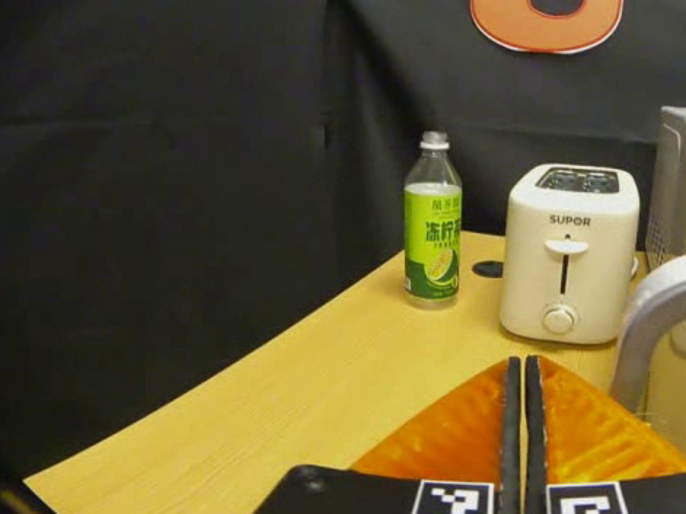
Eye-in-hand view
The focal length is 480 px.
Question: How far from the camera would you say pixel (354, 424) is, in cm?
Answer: About 33.0 centimetres.

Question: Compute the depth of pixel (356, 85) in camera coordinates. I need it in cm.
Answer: 84.5 centimetres from the camera.

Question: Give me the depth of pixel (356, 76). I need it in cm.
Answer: The depth is 83.7 centimetres.

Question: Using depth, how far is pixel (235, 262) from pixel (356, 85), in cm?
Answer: About 43.9 centimetres, straight-line.

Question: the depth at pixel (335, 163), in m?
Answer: The camera is 0.914 metres from pixel (335, 163).

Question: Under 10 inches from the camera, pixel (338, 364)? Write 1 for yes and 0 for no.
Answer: 0

